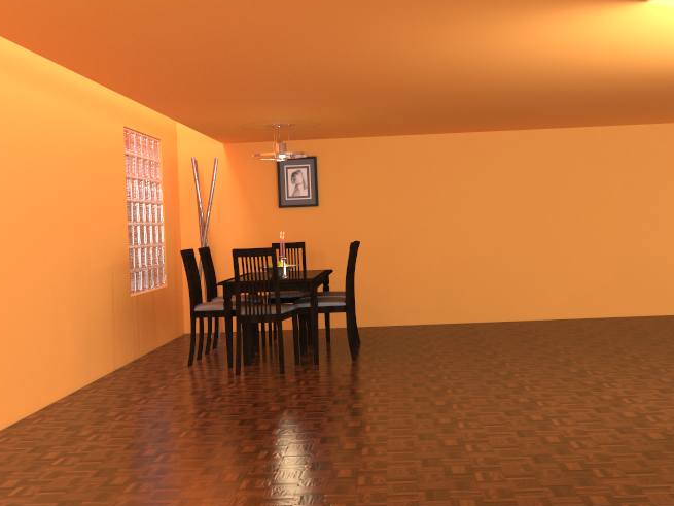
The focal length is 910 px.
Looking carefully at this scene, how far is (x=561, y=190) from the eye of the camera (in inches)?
321

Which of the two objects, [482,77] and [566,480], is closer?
[566,480]

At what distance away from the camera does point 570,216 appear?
8.15 m

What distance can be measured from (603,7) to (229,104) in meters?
2.85

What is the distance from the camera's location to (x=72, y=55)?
401 centimetres

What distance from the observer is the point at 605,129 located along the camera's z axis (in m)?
8.11

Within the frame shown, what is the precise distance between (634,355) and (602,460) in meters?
2.68

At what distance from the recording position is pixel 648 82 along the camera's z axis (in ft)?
18.2

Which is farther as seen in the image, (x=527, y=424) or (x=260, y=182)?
(x=260, y=182)

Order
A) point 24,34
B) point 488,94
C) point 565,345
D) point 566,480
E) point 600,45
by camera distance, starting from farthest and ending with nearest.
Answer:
point 565,345
point 488,94
point 600,45
point 24,34
point 566,480

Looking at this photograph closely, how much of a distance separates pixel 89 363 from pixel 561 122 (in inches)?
169

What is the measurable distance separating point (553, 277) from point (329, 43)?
15.7 ft

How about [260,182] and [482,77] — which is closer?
[482,77]

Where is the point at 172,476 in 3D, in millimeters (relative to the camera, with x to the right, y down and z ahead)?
(-618, 839, 3474)

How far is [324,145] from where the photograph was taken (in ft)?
27.1

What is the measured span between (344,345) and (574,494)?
13.4 ft

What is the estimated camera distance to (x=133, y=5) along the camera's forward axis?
318 centimetres

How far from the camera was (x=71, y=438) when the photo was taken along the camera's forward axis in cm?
421

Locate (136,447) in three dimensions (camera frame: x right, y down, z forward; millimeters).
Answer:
(-862, 835, 3971)

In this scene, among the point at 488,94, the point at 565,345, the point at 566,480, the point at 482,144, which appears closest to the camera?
the point at 566,480

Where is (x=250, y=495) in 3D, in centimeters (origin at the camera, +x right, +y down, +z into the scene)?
(-30, 83, 318)

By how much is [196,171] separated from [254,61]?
3.77 metres

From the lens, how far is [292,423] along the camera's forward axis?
4.32 metres
